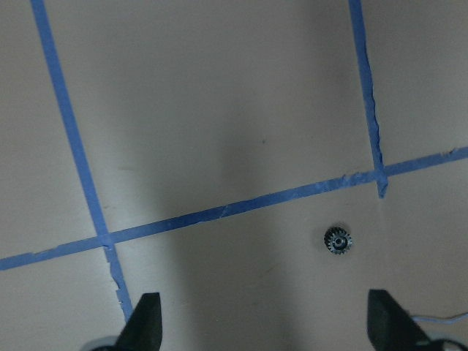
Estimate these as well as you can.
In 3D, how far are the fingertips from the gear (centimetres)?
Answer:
13.4
